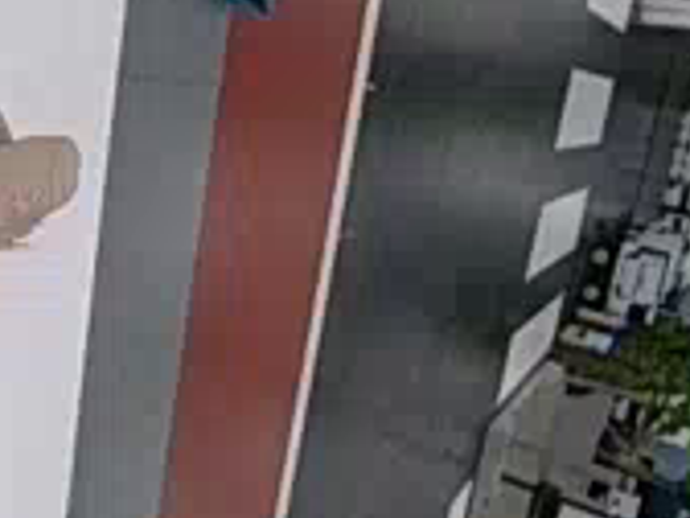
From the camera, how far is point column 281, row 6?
241.4 centimetres
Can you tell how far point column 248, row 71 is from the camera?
235.0 centimetres
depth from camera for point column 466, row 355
549.6 centimetres
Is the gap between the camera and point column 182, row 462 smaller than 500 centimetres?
yes
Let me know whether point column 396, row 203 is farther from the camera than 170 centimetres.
yes
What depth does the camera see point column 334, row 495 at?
389.8 centimetres
